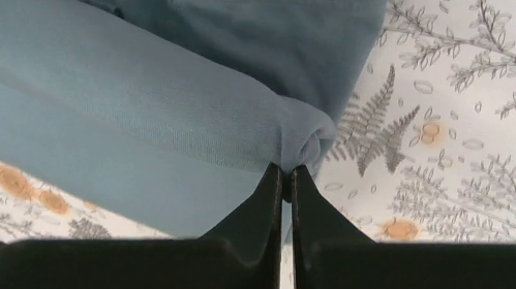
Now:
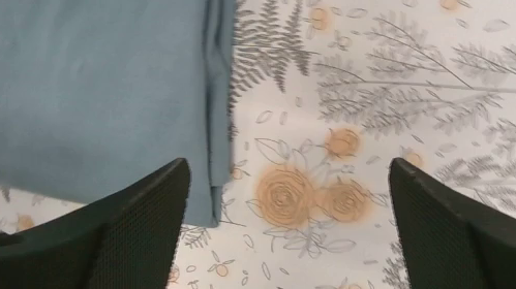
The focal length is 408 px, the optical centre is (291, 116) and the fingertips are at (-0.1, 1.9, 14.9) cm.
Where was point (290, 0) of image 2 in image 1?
[406, 104]
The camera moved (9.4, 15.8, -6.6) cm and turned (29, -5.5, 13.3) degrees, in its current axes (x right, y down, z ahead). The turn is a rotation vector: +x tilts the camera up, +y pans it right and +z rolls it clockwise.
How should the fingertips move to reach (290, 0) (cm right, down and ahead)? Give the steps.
Match in image 1: (406, 104)
Lens distortion: small
Without the rotation = (406, 104) rotated by (-29, 5.5, -13.3) degrees = (485, 291)
Shift in y = 291 - 0 = 291 px
Pixels from centre = 291 - 116 = 175 px
Depth = (focal length * move down - pixels from centre * move ahead) / shift = (408 * 15.8 - 175 * (-6.6)) / 291 = (6446.4 - (-1155)) / 291 = 7601.4 / 291 = 26.1 cm
Right of the camera = (x - centre x) * depth / focal length = (290 - 291) * 26.1 / 408 = -0.1 cm
Down from the camera = (y - centre y) * depth / focal length = (0 - 116) * 26.1 / 408 = -7.4 cm
Offset = (right, down, depth) - fingertips = (-0.1, -7.4, 26.1) - (-0.1, 1.9, 14.9) = (0.0, -9.3, 11.2) cm
Between the fingers? no
